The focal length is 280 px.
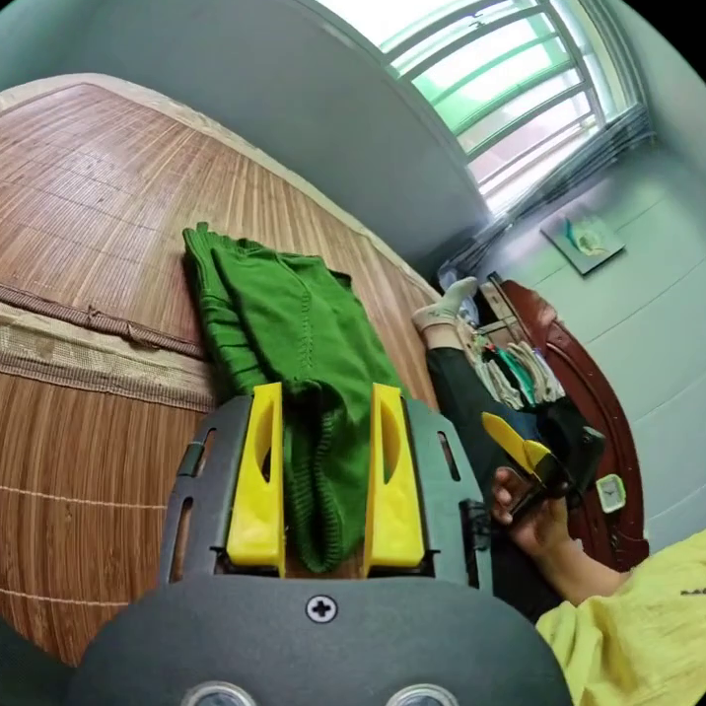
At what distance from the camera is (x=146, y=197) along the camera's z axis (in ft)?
0.885

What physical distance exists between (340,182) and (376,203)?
27.0 cm

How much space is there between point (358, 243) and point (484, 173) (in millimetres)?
1742

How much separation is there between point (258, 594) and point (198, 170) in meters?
0.582

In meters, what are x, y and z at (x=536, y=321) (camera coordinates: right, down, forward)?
(1.277, -0.249, 1.722)

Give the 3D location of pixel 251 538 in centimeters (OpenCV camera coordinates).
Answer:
(-2.5, 4.6, 5.6)

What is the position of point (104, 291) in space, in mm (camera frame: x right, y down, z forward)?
(-208, -62, 175)

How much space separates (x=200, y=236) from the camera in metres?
0.287

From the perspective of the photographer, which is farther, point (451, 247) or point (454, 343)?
point (451, 247)

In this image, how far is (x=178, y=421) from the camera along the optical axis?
17.3 centimetres

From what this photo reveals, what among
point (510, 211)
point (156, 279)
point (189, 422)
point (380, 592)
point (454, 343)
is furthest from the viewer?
point (510, 211)

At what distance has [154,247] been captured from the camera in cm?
24.2

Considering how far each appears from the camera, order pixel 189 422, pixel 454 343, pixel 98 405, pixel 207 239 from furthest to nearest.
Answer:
pixel 454 343
pixel 207 239
pixel 189 422
pixel 98 405

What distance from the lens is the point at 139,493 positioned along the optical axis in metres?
0.126

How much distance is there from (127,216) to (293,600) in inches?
14.72

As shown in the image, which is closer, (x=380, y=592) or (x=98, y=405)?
(x=380, y=592)

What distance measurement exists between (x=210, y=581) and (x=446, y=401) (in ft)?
2.009

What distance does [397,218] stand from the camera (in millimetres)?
1732

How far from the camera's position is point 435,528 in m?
0.063

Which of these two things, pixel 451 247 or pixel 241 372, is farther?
pixel 451 247

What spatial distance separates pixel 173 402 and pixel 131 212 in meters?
0.249

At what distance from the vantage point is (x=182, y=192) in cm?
32.9

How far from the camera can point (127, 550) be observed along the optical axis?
101 mm
